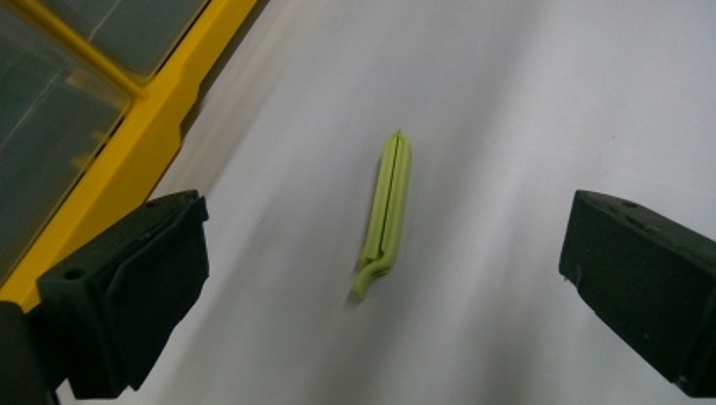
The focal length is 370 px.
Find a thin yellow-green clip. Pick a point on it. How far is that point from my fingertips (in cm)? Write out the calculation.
Where the fingertips would meet: at (390, 209), depth ≈ 11.2 cm
Thin yellow-green clip: at (379, 255), depth ≈ 13.6 cm
Ahead = object depth - fingertip depth = 13.6 - 11.2 = 2.4 cm
Right of the fingertips ≈ -0.2 cm
Down from the fingertips ≈ 1.8 cm
Distance = √(ahead² + right² + down²) = √(2.4² + (-0.2)² + 1.8²) = 3.0 cm
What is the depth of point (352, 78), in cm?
18.1
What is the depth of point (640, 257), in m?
0.071
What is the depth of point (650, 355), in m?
0.069
